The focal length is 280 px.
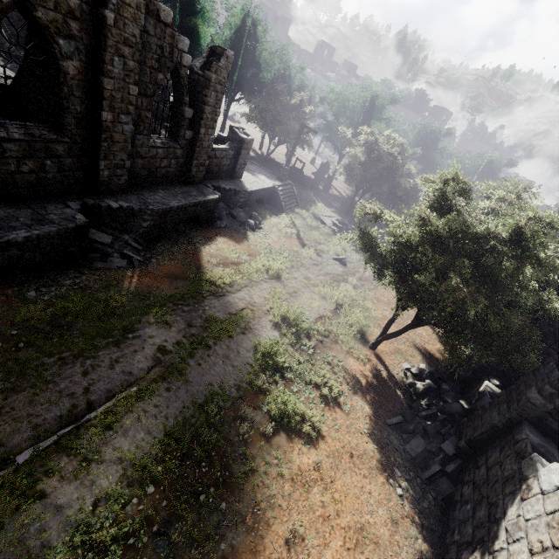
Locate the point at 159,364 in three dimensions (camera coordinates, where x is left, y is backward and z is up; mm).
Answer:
(3308, -7699, -2346)

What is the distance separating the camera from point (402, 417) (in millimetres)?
9820

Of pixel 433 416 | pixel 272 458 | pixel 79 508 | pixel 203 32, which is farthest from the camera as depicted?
pixel 203 32

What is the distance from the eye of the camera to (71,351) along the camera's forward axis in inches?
275

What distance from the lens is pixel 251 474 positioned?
6.43 metres

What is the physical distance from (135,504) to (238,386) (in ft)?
11.3

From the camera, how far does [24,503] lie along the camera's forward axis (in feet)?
14.6

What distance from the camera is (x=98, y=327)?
7.86 meters

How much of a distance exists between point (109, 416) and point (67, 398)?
99cm

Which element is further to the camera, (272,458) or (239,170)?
(239,170)

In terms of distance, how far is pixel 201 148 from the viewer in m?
14.7

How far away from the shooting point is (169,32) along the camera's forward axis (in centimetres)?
1023

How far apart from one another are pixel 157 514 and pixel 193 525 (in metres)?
0.71

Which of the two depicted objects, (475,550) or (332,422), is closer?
(475,550)

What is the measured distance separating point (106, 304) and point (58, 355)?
2177 mm

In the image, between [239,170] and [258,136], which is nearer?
[239,170]

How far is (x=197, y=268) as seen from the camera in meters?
12.1

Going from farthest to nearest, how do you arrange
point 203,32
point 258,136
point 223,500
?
point 258,136
point 203,32
point 223,500

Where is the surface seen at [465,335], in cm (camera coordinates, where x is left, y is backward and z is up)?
(-619, -933, -188)

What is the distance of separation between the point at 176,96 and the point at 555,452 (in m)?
17.8

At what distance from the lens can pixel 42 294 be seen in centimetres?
800

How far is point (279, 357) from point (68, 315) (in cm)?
641

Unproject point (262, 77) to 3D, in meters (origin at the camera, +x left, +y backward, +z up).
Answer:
(2.04, -33.41, 24.17)
